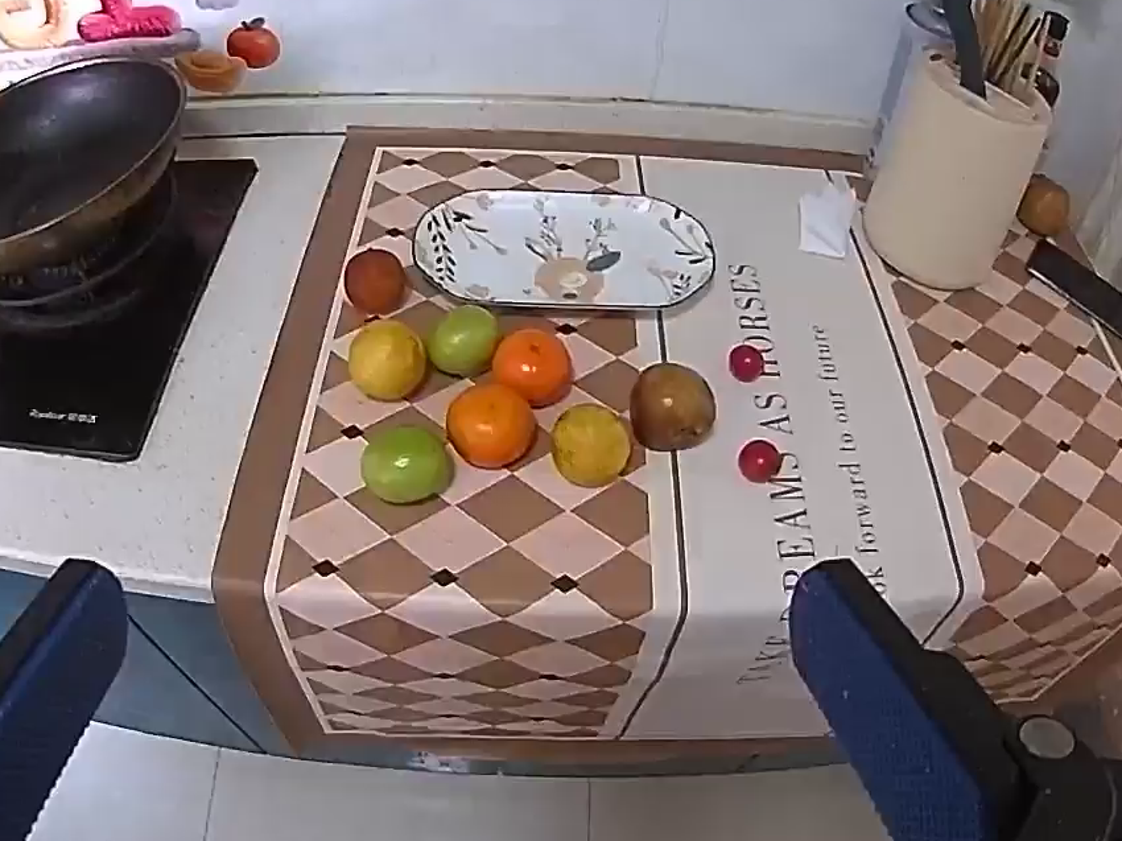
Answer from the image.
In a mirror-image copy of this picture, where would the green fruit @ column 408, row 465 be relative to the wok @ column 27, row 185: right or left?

left

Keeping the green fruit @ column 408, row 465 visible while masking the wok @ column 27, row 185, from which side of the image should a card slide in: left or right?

left

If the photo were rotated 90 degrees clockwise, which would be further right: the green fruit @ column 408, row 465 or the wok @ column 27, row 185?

the wok

